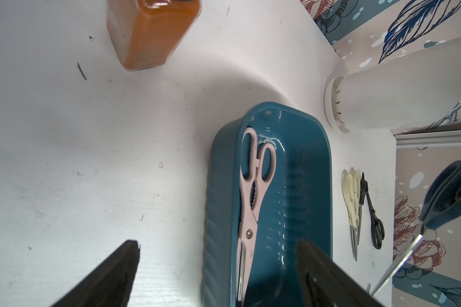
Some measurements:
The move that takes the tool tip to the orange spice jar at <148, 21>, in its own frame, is 4.0 cm left, 10.3 cm up and 5.9 cm forward.
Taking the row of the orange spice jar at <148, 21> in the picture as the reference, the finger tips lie below it.
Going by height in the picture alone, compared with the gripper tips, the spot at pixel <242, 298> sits lower.
